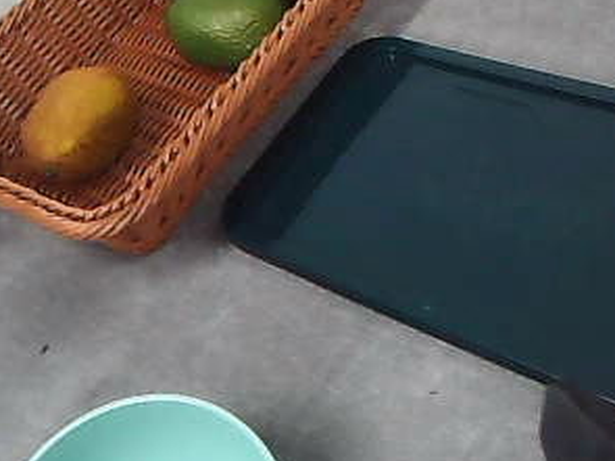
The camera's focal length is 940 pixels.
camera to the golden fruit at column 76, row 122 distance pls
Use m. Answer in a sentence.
The golden fruit at column 76, row 122 has a depth from the camera of 0.497 m.

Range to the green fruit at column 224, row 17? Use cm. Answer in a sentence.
The estimated depth of the green fruit at column 224, row 17 from the camera is 51.5 cm.

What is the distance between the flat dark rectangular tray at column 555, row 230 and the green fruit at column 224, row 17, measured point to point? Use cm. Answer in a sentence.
Between the flat dark rectangular tray at column 555, row 230 and the green fruit at column 224, row 17, the distance is 20.8 cm.

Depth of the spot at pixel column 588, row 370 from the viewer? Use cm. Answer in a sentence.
Along the camera's viewing axis, the spot at pixel column 588, row 370 is 40.4 cm out.

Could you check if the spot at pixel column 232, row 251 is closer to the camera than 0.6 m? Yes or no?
Yes.

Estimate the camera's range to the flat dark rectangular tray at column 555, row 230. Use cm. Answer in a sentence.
The flat dark rectangular tray at column 555, row 230 sits 45.0 cm from the camera.

